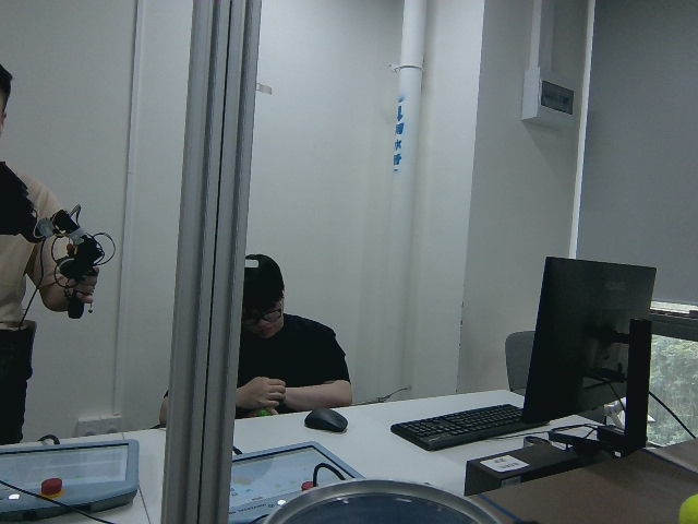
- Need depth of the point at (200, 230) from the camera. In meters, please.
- 0.489 m
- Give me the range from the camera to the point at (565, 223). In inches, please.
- 104.4 in
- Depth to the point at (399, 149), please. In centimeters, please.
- 252.1 cm
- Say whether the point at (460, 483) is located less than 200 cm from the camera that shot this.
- yes
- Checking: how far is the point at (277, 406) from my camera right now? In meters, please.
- 1.486 m
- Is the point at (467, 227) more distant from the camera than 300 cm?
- no
